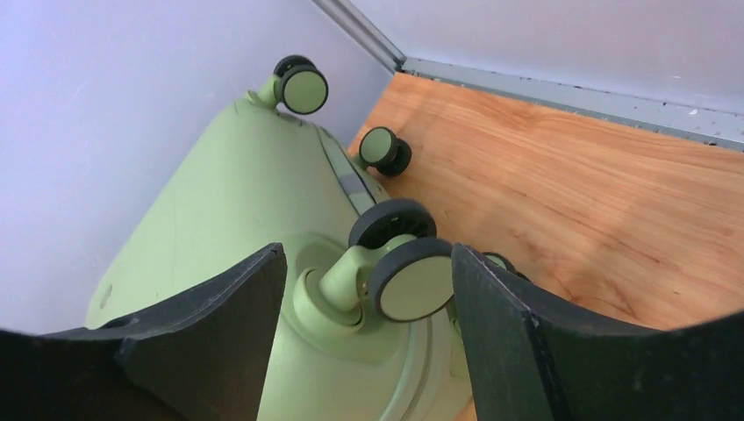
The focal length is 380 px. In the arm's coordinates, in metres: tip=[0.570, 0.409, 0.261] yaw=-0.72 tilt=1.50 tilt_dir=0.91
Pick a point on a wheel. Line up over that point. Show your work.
Wheel: at (409, 282)
Spot straight below the gripper: (564, 356)
Gap right in the picture ≈ -0.011 m
Gap up in the picture ≈ 0.006 m
Picture right, in the arm's axes = (cos(yaw), sin(yaw)) = (cos(-0.72), sin(-0.72)) = (0.752, -0.659)
Picture up, in the arm's axes = (-sin(yaw), cos(yaw)) = (0.659, 0.752)
Move = gap right * picture right + gap up * picture up = -0.011 * (0.752, -0.659) + 0.006 * (0.659, 0.752) = (-0.004, 0.012) m
Goal = tip + move = (0.570, 0.409) + (-0.004, 0.012) = (0.566, 0.421) m
Distance to move = sqrt((-0.004)^2 + 0.012^2) = 0.013 m
Lined up already (within 0.02 m)? 0.013 < 0.02, so yes
